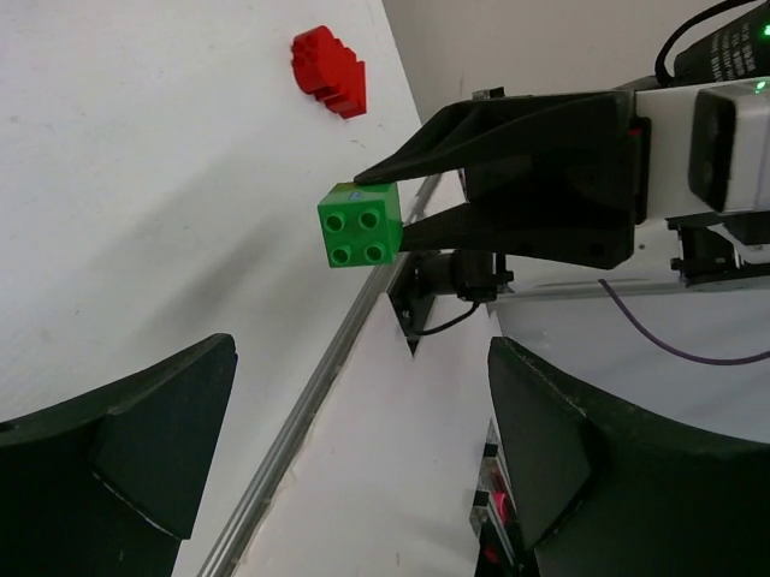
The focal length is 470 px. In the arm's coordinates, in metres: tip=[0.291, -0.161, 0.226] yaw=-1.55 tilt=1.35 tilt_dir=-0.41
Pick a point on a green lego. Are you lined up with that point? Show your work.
Green lego: pixel (362, 227)
Spot straight below the gripper: (17, 362)
Error right in the image ≈ 0.042 m
Error up in the image ≈ 0.057 m
Image right, in the arm's axes = (cos(yaw), sin(yaw)) = (cos(-1.55), sin(-1.55)) = (0.021, -1.000)
Image up, in the arm's axes = (-sin(yaw), cos(yaw)) = (1.000, 0.021)
Move = error right × image right + error up × image up = 0.042 × (0.021, -1.000) + 0.057 × (1.000, 0.021) = (0.058, -0.041) m
Goal = tip + move = (0.291, -0.161) + (0.058, -0.041) = (0.349, -0.202) m
Length of the move = √(0.058² + (-0.041)²) = 0.071 m
Lined up (within 0.02 m)? 0.071 ≥ 0.02, so no
